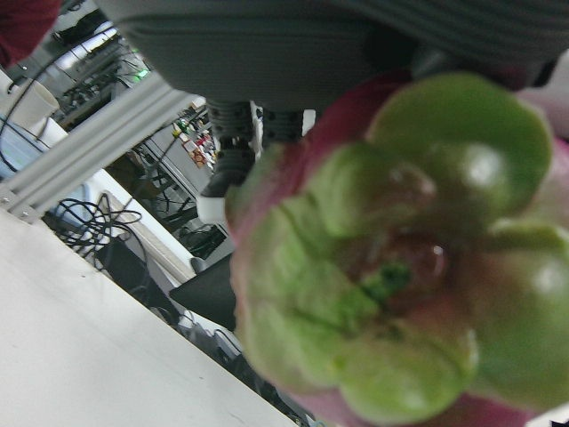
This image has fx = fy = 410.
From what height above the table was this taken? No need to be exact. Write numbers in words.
thirty-two centimetres
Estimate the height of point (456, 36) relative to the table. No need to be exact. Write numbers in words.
thirty-six centimetres
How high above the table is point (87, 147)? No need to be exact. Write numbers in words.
fourteen centimetres
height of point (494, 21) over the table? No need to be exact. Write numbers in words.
thirty-six centimetres
